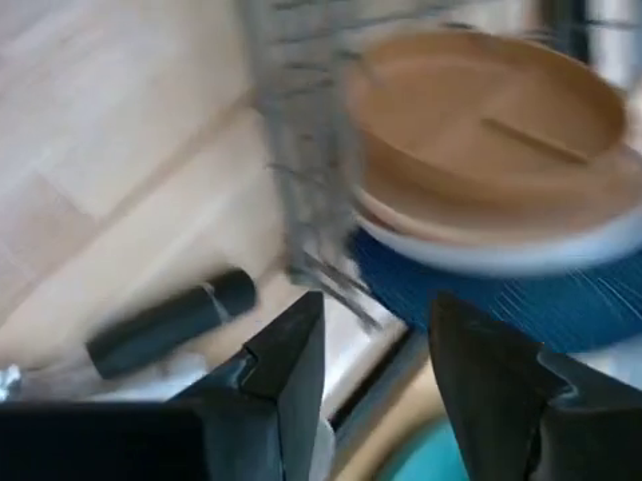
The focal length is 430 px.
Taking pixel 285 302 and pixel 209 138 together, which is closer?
pixel 209 138

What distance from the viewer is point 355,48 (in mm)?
325

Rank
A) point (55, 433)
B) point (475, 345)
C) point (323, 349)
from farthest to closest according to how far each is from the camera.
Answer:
point (323, 349)
point (475, 345)
point (55, 433)

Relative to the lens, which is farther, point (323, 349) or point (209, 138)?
point (209, 138)

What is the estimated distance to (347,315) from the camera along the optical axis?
42.0 centimetres

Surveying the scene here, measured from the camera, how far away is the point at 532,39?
0.445 metres

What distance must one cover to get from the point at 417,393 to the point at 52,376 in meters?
0.427

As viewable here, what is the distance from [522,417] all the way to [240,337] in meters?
0.310

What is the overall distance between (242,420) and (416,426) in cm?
60.2

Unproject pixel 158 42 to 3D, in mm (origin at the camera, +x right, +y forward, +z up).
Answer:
(-93, 247, 113)

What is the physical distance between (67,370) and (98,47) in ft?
0.628

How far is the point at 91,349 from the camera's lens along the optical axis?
27.1 cm

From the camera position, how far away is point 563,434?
0.167 feet

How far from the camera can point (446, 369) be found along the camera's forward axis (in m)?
0.089

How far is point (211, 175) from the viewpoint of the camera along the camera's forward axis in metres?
0.292

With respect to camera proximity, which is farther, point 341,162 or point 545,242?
point 341,162

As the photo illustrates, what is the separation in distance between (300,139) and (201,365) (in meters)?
0.179

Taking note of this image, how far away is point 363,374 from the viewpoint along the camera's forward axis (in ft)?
1.526

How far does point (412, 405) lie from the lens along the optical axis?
1.836 ft

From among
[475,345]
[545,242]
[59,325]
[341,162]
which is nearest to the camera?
[475,345]

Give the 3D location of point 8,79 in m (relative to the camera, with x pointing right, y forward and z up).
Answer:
(-0.154, 0.215, 0.080)

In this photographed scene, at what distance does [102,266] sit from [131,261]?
0.017 metres

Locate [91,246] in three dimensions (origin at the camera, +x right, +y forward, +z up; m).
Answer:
(-0.138, 0.263, -0.004)
